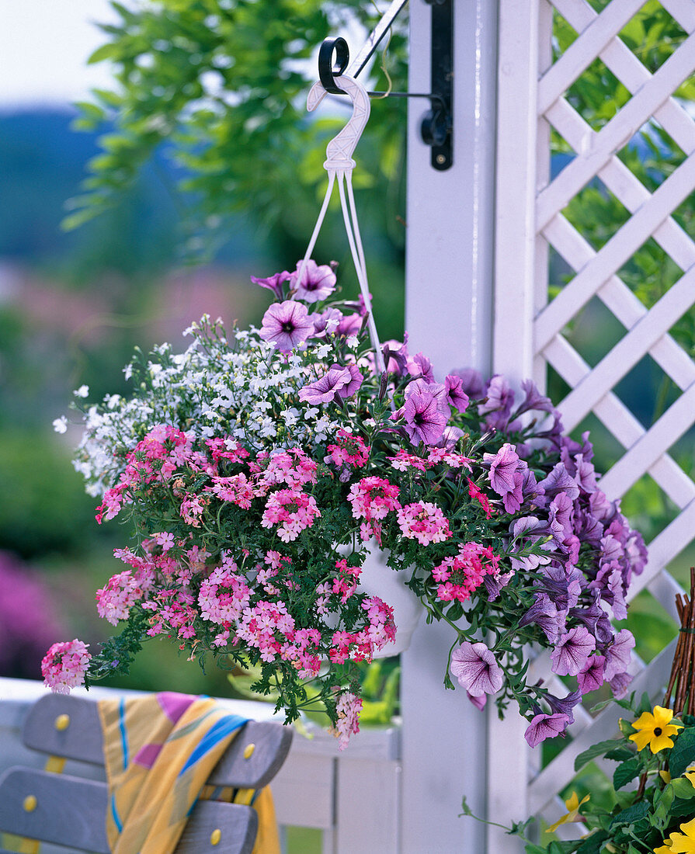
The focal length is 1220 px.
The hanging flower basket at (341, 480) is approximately 0.61 m in width.
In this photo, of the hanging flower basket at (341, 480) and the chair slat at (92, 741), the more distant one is the chair slat.
